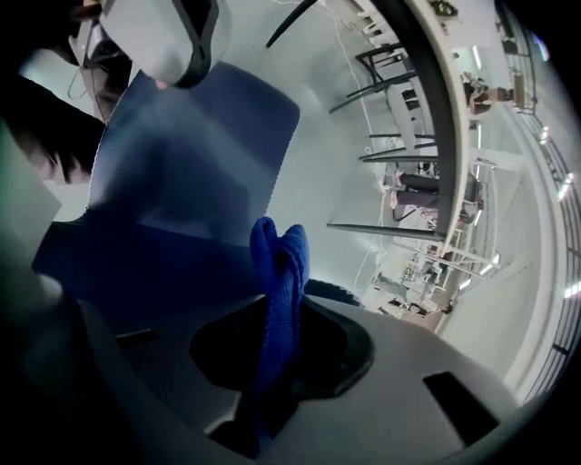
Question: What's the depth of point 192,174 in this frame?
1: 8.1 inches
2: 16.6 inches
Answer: 1

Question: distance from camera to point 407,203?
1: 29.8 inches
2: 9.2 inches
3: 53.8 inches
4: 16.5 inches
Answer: 3

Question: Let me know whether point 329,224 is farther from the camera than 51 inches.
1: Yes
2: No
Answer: 2

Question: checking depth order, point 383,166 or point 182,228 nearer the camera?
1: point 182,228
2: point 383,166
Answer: 1

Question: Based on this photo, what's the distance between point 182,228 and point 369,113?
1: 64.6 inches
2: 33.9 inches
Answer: 1

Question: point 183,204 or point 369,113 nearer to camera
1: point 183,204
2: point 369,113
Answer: 1

